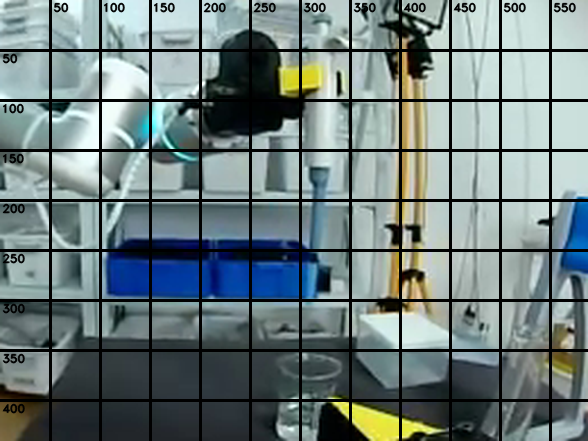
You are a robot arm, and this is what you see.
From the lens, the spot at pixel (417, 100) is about 212 centimeters away.
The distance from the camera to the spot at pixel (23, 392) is 167 centimeters.
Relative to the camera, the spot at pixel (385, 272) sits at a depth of 204 centimeters.
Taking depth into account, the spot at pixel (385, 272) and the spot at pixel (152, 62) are 130 centimeters apart.
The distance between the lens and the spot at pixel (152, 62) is 176 centimeters.
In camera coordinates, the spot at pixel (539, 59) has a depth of 275 centimeters.
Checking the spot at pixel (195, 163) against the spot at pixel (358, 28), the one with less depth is the spot at pixel (195, 163).
